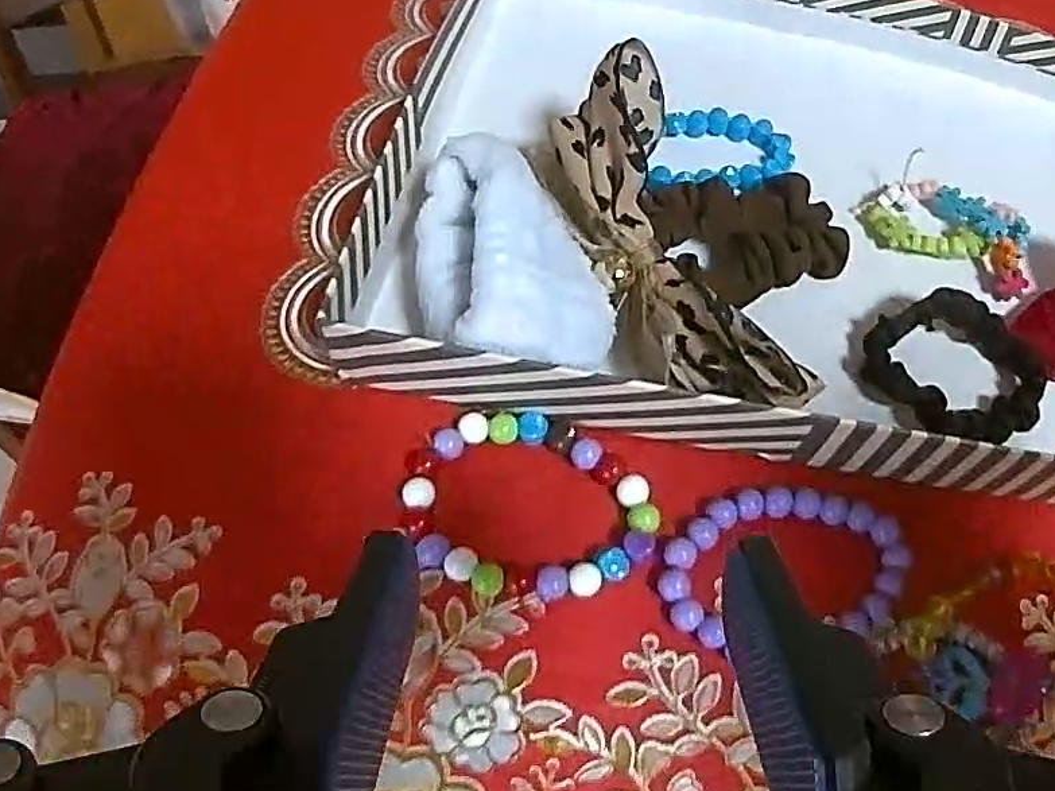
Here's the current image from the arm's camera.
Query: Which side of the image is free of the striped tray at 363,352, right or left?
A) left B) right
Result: B
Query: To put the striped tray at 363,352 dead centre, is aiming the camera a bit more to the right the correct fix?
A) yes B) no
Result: B
